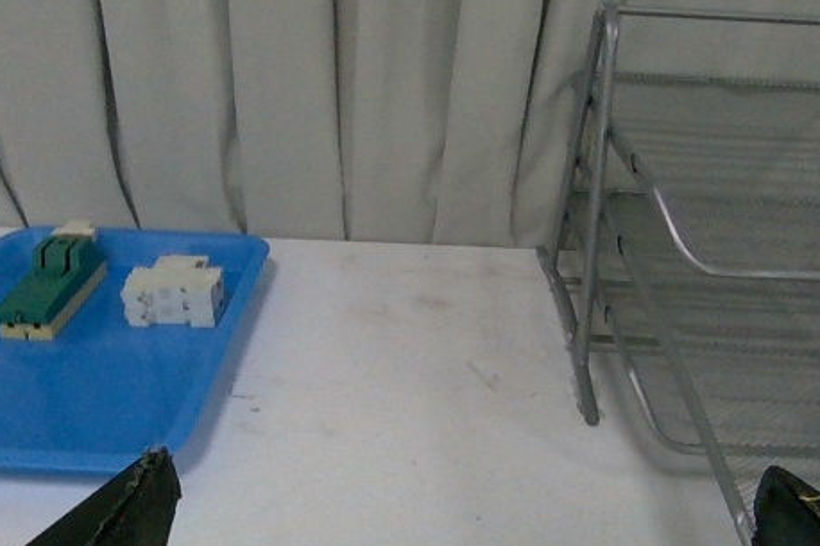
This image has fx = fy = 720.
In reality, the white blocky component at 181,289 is 3 inches wide.
